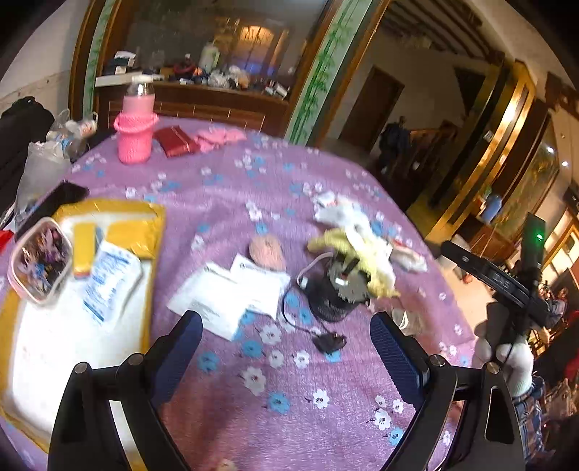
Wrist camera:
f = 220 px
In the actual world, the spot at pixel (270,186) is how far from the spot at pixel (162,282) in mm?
311
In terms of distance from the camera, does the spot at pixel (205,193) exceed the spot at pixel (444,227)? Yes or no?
no
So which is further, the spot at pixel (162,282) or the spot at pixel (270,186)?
spot at pixel (270,186)
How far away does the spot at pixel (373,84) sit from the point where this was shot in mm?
3423
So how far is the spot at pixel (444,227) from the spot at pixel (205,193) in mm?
2329
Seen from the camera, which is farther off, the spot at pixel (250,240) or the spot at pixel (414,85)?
spot at pixel (414,85)
